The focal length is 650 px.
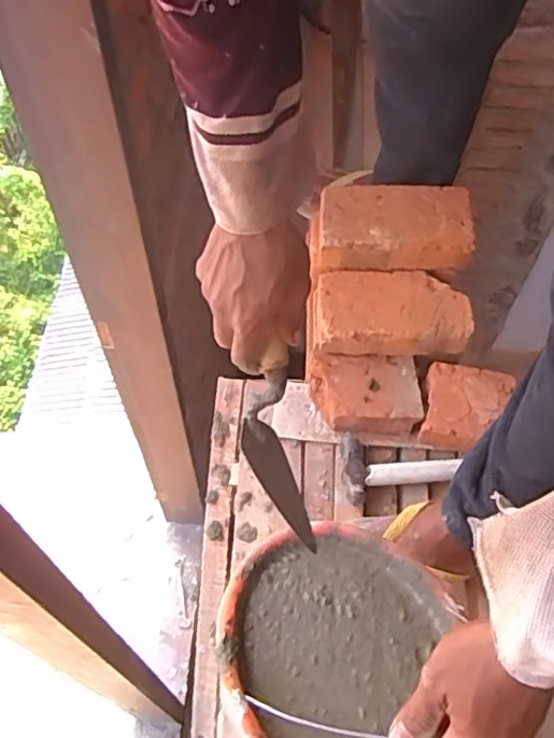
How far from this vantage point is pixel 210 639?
98.0 centimetres

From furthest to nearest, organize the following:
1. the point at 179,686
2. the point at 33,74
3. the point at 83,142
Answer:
the point at 179,686 → the point at 83,142 → the point at 33,74

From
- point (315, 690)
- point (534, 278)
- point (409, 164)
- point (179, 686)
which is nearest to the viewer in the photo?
point (315, 690)

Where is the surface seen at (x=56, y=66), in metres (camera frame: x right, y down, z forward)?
(-0.254, -0.348, 0.750)

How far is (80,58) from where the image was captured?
0.748 metres

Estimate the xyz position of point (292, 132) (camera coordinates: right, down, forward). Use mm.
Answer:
(10, -164, 462)

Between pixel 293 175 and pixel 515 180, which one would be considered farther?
pixel 515 180

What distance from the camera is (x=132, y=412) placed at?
1.421 metres

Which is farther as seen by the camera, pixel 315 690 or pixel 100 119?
pixel 100 119

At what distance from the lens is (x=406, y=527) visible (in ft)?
2.556

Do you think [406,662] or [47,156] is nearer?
[406,662]

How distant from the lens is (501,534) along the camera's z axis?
0.391 meters

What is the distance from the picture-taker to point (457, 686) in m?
0.397

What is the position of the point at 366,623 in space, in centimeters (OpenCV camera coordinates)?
(8.6, 24.7, 62.5)

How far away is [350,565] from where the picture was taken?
65.5cm

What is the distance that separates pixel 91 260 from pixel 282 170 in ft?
2.156

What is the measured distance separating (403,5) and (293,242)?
325 mm

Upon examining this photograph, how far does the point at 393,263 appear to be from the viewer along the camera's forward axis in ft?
2.947

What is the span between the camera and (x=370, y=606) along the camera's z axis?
2.077ft

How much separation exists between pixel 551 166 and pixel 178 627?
5.730ft

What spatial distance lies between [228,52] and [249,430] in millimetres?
289

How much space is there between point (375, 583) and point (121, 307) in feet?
2.327

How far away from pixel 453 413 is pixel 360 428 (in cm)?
12.3
